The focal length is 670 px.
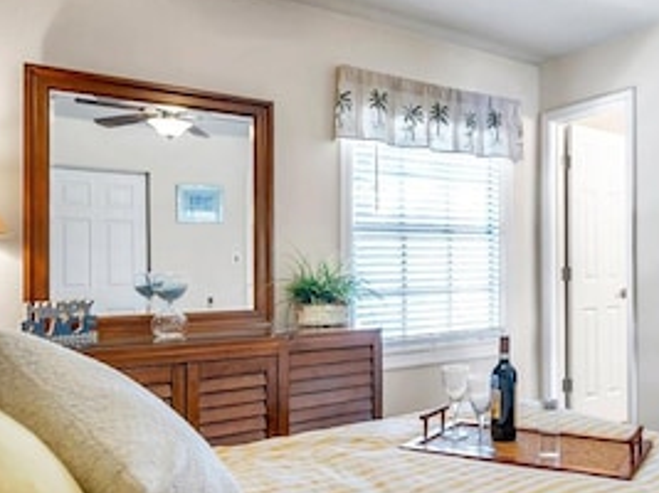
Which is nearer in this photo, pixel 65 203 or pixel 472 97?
pixel 65 203

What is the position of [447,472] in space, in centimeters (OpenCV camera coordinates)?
(29, 55, 158)

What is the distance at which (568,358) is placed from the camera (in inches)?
169

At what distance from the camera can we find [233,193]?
3536 mm

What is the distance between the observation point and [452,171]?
4.10 metres

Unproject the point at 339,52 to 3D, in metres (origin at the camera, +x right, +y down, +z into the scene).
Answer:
(0.09, -1.06, 3.78)

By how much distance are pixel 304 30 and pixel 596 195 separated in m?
2.33

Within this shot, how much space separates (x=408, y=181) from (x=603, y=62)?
1439 mm

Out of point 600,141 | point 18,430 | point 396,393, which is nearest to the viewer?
point 18,430

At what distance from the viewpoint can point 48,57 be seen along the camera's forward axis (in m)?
3.23

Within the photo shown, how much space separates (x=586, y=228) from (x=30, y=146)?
10.7 ft

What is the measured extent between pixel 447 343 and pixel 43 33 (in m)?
2.50

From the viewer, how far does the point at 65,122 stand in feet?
10.7

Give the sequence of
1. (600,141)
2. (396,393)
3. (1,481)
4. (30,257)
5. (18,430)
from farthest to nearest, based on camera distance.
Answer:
(600,141) → (396,393) → (30,257) → (18,430) → (1,481)

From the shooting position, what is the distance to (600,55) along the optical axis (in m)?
3.91

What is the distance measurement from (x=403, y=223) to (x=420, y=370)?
0.88m

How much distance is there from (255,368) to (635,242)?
2236mm

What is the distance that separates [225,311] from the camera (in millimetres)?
3489

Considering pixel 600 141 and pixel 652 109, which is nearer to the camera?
pixel 652 109

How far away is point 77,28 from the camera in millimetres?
3276

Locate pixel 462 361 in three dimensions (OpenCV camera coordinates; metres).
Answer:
(0.83, 0.71, 4.01)

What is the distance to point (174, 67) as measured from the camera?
3.44m

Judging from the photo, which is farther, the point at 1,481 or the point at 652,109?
the point at 652,109
